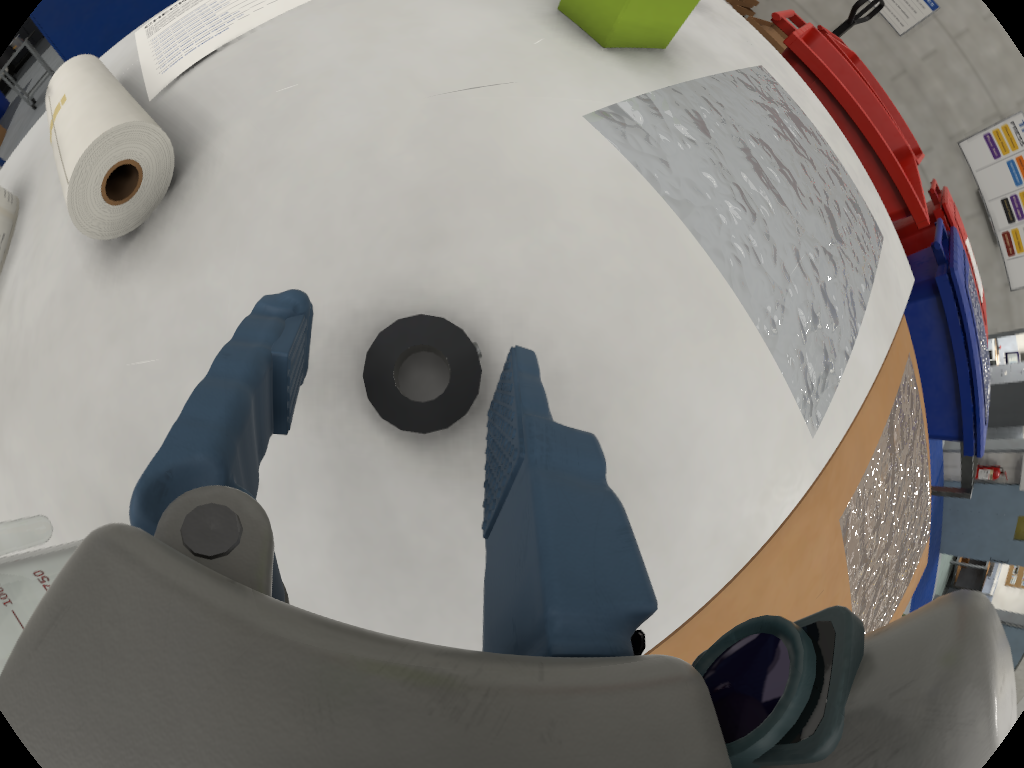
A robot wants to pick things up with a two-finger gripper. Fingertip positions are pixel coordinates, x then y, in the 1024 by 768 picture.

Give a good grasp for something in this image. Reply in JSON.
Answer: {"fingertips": [[353, 411], [492, 342]]}

